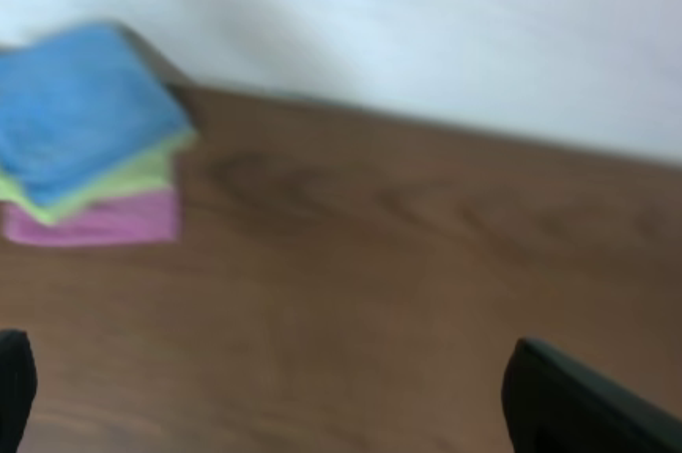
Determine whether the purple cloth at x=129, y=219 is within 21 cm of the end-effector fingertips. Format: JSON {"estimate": false}
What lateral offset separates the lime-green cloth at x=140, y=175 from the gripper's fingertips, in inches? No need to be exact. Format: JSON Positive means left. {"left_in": 5}
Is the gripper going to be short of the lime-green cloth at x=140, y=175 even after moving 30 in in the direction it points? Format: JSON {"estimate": false}
